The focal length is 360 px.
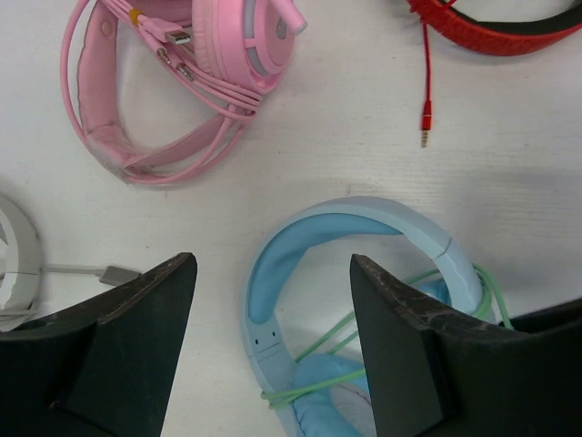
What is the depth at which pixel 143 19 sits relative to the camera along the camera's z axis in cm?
24.9

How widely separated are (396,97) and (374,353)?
0.252 metres

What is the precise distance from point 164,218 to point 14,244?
0.130 meters

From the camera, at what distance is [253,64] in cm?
25.6

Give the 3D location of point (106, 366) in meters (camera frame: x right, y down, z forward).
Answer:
(-0.040, 0.032, 0.079)

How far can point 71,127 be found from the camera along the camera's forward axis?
353mm

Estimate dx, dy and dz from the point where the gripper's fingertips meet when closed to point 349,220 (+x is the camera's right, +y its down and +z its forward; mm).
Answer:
(49, -18, 87)

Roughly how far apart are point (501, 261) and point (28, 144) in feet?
1.497

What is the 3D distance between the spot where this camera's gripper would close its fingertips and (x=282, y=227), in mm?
113

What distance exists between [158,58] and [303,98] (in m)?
0.123

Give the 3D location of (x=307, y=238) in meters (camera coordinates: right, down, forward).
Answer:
(0.017, 0.011, 0.257)

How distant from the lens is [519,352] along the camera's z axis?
4.3cm

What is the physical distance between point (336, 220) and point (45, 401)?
197mm

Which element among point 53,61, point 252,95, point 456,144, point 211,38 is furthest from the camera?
point 53,61

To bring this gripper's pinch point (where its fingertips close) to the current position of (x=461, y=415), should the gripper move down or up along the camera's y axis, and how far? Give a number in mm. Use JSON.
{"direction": "down", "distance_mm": 16}

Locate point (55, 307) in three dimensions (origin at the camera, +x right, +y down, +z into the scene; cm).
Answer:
(-22.8, 8.5, 35.1)

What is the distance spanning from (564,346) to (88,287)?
1.253ft

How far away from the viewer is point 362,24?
0.308 m

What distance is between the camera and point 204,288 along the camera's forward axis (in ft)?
1.071

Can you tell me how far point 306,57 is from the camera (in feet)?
1.036

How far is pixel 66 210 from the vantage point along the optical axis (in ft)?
1.153

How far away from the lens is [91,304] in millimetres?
91

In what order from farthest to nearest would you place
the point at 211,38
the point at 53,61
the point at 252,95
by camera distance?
the point at 53,61, the point at 252,95, the point at 211,38

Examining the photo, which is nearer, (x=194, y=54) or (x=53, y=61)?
(x=194, y=54)

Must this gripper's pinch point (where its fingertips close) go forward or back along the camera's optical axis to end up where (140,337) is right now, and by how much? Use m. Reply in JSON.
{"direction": "back", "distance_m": 0.053}

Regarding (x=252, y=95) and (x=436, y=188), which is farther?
(x=436, y=188)

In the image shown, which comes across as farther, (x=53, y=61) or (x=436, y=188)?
(x=53, y=61)
